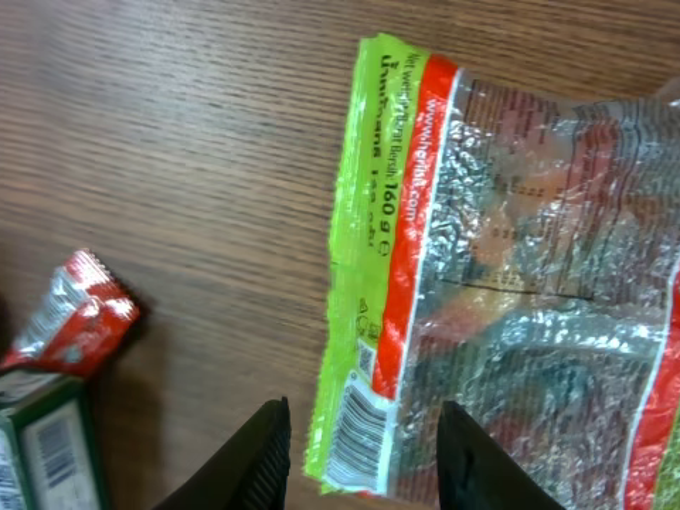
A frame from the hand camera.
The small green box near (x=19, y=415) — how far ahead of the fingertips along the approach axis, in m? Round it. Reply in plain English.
The approach-axis offset between the TCP and the small green box near (x=19, y=415) is 0.03 metres.
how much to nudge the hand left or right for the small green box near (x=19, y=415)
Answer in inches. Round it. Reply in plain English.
The horizontal offset in the image from the tool tip to the small green box near (x=19, y=415) is 4 inches left.
